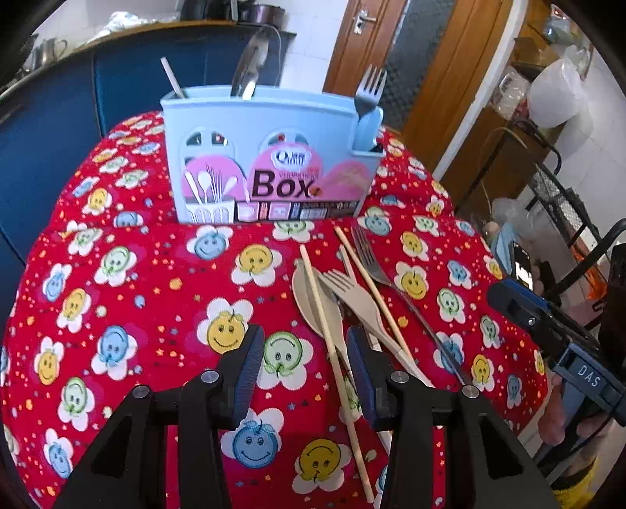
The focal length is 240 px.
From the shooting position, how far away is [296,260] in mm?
189

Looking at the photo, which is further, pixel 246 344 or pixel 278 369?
pixel 278 369

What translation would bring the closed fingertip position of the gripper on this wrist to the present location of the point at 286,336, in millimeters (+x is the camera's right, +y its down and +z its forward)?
(-14, 10, 25)

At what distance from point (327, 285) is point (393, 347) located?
64mm

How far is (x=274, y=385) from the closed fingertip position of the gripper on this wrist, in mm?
42

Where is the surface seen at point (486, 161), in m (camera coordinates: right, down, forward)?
(0.464, -0.279, 0.456)

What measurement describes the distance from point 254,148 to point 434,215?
0.263 m

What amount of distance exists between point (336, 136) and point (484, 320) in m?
0.226

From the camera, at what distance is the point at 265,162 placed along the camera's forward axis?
0.553 feet

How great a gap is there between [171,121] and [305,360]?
0.618 ft

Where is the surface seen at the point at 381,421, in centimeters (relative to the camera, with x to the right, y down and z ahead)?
(2.3, 4.9, 6.3)

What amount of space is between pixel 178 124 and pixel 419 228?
25.6cm

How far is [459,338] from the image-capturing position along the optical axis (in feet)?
0.583

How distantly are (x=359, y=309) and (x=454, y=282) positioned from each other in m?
0.132

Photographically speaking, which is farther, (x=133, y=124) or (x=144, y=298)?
(x=133, y=124)

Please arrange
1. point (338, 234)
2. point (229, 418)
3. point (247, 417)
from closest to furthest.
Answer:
point (229, 418) < point (247, 417) < point (338, 234)

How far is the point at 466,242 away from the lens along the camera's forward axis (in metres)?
0.270

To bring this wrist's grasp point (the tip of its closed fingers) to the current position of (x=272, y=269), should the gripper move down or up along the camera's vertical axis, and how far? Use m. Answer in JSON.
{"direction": "up", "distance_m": 0.034}

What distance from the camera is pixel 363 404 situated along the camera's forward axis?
7.7cm

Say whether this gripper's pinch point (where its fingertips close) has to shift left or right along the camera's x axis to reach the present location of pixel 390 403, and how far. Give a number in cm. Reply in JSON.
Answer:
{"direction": "right", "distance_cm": 2.7}

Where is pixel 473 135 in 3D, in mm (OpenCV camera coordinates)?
(921, -734, 952)

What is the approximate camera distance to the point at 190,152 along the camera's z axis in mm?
147

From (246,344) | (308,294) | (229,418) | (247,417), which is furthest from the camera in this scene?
(308,294)

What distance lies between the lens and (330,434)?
0.120m

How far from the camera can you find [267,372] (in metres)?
0.139

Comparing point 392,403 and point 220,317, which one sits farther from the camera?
point 220,317

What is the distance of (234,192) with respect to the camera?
0.598 ft
